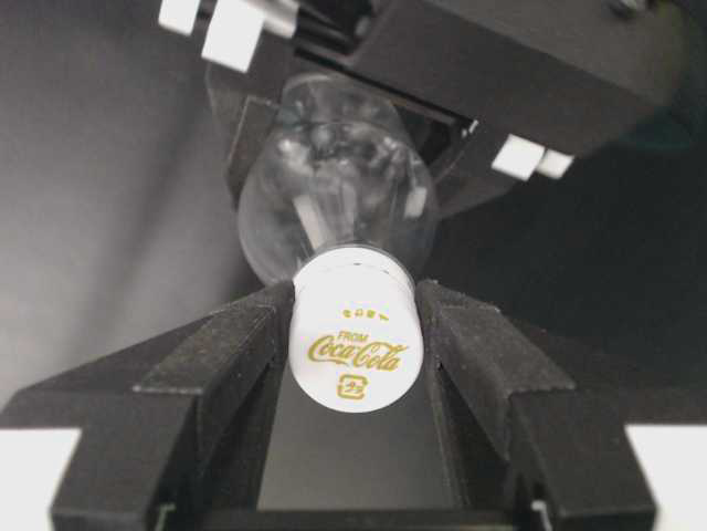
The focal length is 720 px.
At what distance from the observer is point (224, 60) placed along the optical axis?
21.2 centimetres

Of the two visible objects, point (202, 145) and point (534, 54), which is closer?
point (534, 54)

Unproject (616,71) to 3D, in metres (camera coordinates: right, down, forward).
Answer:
(0.051, -0.039, 0.137)

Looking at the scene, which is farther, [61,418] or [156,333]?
[156,333]

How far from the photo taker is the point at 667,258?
359 millimetres

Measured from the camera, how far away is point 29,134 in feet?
1.049

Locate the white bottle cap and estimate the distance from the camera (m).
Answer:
(354,342), 0.165 m

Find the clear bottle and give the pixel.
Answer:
[333,194]

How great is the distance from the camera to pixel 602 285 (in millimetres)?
363

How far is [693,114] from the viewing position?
32.9 centimetres

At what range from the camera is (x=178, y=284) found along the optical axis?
0.352 m

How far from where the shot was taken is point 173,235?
1.121ft

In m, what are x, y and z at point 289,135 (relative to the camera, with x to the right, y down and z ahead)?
(-0.017, -0.041, 0.210)

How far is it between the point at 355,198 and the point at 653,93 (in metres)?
0.081

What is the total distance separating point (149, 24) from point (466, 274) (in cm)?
18.5

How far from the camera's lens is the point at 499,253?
1.159 feet

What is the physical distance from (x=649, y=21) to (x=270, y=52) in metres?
0.111

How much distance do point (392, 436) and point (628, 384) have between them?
1.020 ft
